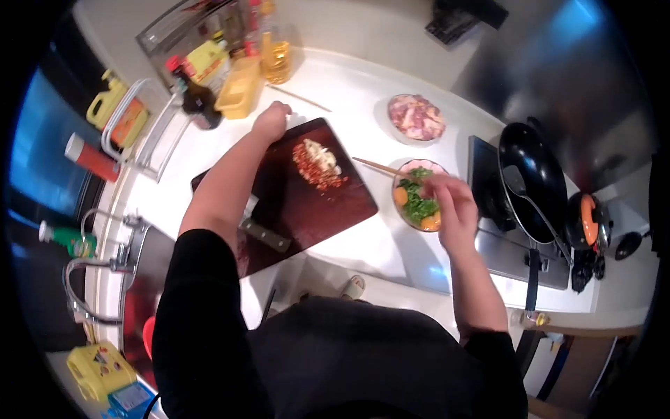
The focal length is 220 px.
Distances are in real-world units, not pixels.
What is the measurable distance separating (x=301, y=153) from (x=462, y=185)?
1.174ft

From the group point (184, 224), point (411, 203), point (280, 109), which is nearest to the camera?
point (184, 224)

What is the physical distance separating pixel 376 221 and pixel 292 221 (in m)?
0.186

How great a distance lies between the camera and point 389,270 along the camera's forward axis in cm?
46.2

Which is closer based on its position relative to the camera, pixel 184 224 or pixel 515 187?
pixel 184 224

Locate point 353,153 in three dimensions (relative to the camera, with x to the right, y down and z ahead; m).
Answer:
(0.039, -0.121, 0.521)

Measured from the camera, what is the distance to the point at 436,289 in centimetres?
45.0

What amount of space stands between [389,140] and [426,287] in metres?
0.389

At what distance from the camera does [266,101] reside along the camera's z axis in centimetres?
56.3

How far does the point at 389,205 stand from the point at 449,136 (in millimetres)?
309

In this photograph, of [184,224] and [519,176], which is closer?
[184,224]

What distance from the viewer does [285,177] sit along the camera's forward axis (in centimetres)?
48.2

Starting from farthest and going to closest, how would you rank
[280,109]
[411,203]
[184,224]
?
[411,203] > [280,109] > [184,224]

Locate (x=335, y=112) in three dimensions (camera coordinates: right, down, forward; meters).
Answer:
(-0.006, -0.252, 0.569)

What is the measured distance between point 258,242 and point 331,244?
159 millimetres

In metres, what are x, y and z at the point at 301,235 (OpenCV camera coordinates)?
(-0.078, 0.070, 0.447)

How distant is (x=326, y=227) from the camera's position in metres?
0.461

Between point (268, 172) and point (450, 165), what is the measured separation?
485 mm

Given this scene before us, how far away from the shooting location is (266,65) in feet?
1.689

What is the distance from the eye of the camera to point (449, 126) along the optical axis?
1.904ft

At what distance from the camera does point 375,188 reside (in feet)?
1.598

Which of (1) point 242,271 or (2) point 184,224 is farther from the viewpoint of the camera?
(1) point 242,271

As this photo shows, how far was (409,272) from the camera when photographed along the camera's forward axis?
458mm
